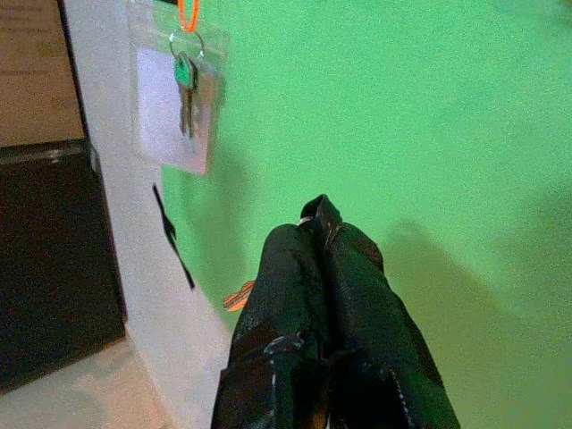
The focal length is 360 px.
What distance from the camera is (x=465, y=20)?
0.120 metres

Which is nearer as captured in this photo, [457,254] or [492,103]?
[492,103]

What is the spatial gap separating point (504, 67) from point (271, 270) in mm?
104

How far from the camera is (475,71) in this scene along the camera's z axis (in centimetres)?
12.2

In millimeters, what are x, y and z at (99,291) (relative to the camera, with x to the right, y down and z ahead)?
(-480, 211, 926)

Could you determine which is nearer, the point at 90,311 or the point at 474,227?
the point at 474,227

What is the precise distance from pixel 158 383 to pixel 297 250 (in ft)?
3.389

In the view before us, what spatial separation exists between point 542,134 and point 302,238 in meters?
0.091

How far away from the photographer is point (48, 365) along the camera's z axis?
95.0 centimetres

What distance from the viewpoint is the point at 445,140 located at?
13.9cm

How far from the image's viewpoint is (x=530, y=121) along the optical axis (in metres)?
0.115

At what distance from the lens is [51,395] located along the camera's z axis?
95.1 cm

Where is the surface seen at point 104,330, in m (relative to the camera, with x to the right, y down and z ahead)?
(-0.490, 0.325, 0.968)

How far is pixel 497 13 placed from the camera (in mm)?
111

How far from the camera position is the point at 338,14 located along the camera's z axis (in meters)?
0.165

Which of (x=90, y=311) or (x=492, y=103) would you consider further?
(x=90, y=311)

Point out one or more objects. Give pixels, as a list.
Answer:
- keys (185, 85)

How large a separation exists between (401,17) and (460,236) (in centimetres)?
9.0
